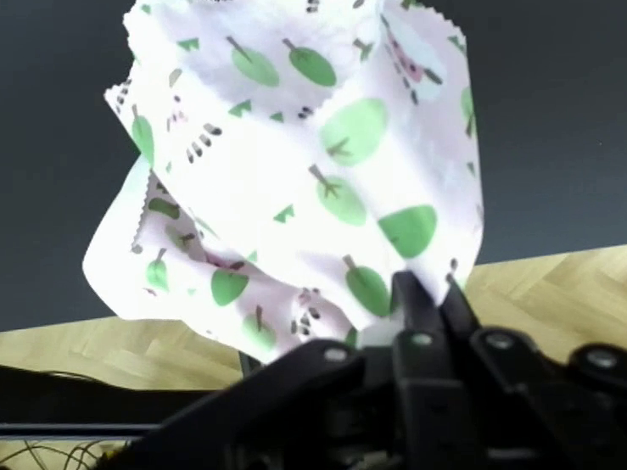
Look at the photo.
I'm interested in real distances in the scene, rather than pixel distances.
Q: How far apart, point to point, are pixel 480,131 and pixel 526,98? Tell me briefly.
A: Close to 38 mm.
Q: nearer the camera? pixel 228,13 or pixel 407,406
Tell me briefly.
A: Pixel 407,406, I think.
Q: Are the camera and pixel 417,238 separated by more than 100 mm?
A: yes
Q: Are the camera and pixel 480,131 less than 1000 mm apart?
A: yes
Q: Range to pixel 526,98? Tell me briefly.
A: Close to 443 mm.
Q: For the log: distance between pixel 353,416 and pixel 417,238? Tell me briefly.
A: Roughly 52 mm.
Q: For this photo, is pixel 353,416 or pixel 532,130 closer to the camera? Tell me briefly.
A: Pixel 353,416 sits closer.
Q: how far is pixel 407,406 from pixel 228,13 in real life
Tell me briefly.
A: Close to 126 mm.
